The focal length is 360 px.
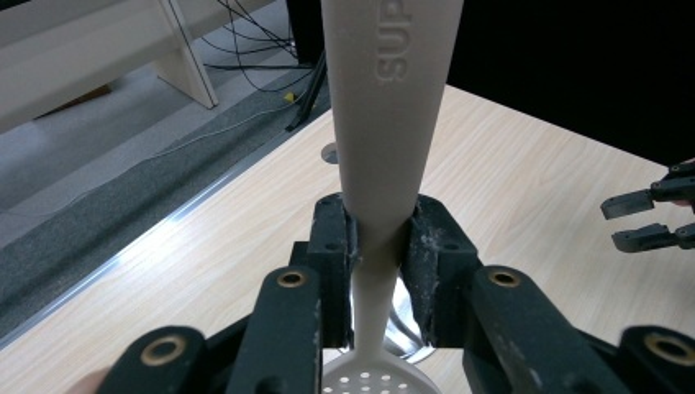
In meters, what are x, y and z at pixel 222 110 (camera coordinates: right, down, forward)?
(-0.613, -0.422, 1.734)

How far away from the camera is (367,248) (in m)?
0.10

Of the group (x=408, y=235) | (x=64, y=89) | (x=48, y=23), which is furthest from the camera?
(x=64, y=89)

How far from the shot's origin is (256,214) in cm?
48.3

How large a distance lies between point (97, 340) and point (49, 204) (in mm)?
1383

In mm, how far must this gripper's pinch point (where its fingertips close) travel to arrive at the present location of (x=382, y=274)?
18

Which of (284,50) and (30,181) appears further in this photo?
(284,50)

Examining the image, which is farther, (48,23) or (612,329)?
(48,23)

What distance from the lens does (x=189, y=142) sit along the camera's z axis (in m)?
1.60

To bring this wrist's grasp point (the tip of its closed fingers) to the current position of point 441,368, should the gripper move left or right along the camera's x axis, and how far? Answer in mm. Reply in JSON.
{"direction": "right", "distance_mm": 81}

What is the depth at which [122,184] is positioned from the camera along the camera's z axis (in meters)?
1.46

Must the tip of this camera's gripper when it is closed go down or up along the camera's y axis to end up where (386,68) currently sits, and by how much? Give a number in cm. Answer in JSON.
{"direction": "up", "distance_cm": 3.0}

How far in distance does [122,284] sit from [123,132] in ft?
5.06

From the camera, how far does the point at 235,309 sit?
0.40 m

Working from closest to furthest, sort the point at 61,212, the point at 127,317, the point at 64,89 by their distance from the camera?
1. the point at 127,317
2. the point at 64,89
3. the point at 61,212

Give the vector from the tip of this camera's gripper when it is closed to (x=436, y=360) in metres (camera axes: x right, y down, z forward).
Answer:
(0.078, 0.152, 0.233)

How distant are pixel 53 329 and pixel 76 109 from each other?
1905 mm

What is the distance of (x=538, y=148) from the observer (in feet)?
1.70

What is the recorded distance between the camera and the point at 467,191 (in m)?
0.48

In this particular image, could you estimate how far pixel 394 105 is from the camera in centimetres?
6.7

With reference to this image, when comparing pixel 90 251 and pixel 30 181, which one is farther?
pixel 30 181

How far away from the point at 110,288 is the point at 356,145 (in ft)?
1.55

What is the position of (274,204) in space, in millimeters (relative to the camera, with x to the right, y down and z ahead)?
(-101, 10, 491)

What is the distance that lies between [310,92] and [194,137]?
57.1cm

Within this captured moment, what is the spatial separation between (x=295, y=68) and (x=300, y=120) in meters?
0.49

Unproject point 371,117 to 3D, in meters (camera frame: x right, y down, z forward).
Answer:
(0.005, -0.016, 0.069)

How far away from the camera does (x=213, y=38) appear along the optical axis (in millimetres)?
2154
